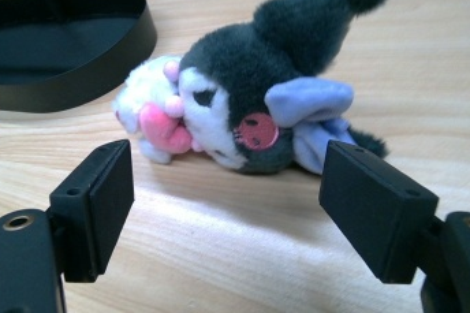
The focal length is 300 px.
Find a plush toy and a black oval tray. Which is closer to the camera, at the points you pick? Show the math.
Plush toy: pixel (234, 100), depth ~ 12.7 cm
Black oval tray: pixel (15, 56), depth ~ 31.7 cm
Depths: 12.7 < 31.7
Closer to the camera: plush toy
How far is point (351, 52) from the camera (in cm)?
20.1
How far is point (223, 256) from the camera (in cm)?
13.5
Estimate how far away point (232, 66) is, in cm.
12.1
